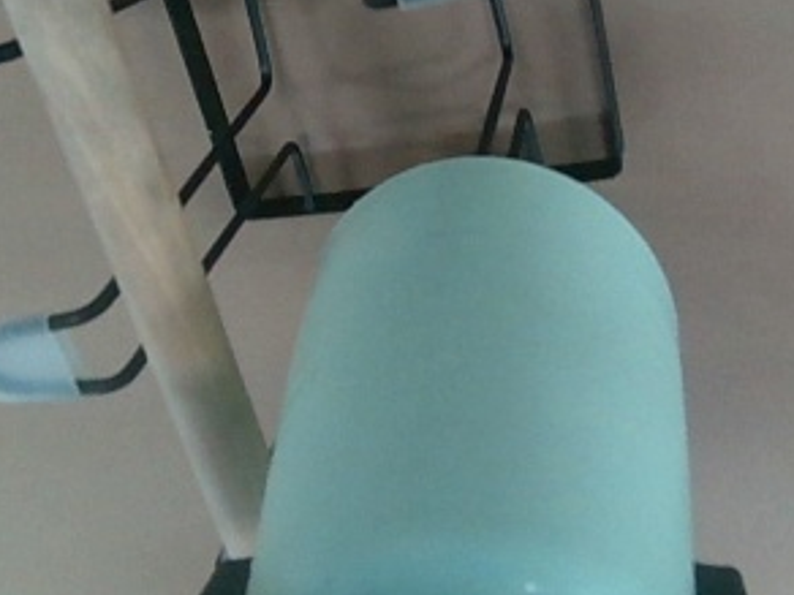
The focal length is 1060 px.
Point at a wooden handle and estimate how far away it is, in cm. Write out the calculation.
Location: (58, 36)
Edge pixels: (29, 70), (114, 35)
Apparent size = sqrt((114 - 29)**2 + (70 - 35)**2) = 92 px
Real size ~ 1.5 cm
Depth = focal length * real size / apparent size = 1060 * 1.5 / 92 = 17.3 cm
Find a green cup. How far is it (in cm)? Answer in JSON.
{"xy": [471, 501], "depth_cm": 12.8}
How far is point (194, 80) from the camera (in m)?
0.33
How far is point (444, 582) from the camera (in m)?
0.12
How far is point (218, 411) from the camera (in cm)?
20.2
